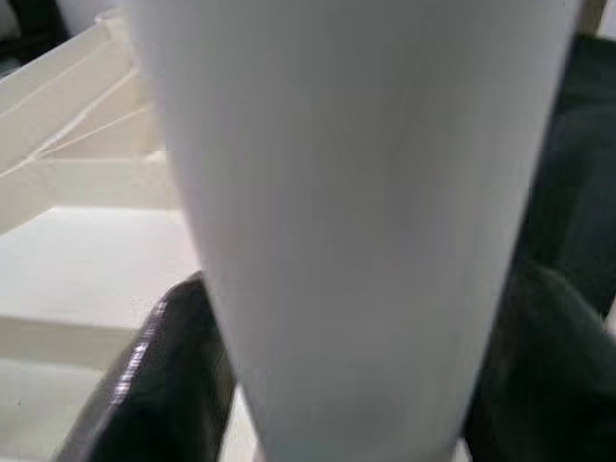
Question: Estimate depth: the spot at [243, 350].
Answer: Depth: 6 cm.

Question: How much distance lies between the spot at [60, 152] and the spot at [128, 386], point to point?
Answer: I'd say 30 cm.

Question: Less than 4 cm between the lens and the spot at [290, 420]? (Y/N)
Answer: N

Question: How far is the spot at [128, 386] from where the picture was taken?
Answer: Approximately 6 cm.

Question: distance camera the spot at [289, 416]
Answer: The spot at [289, 416] sits about 6 cm away.

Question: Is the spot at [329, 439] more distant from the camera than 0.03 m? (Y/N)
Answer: Y

